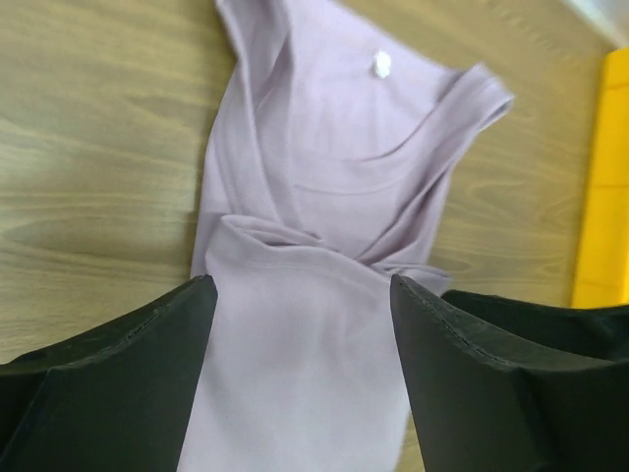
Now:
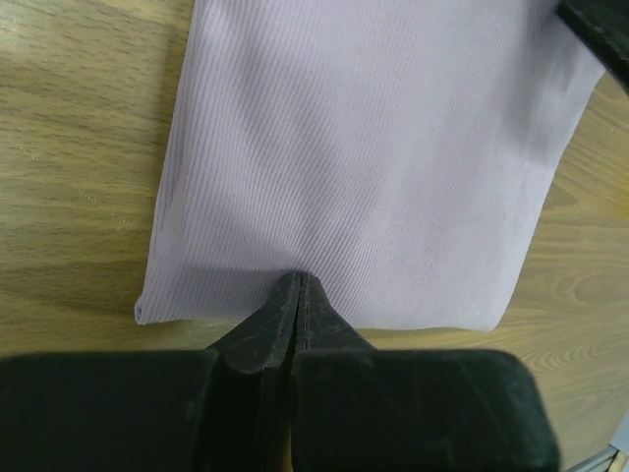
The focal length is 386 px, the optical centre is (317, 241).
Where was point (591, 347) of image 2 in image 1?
hidden
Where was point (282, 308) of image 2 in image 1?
on the gripper
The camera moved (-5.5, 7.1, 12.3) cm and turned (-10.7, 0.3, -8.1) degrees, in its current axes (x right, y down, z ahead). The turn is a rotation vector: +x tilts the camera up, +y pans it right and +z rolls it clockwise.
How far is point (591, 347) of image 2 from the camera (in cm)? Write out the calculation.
In image 1: hidden, so can't triangulate
Estimated depth ≈ 39.1 cm
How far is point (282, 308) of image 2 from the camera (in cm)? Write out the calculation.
In image 1: it moves with the camera, so can't triangulate
Estimated depth ≈ 10.5 cm
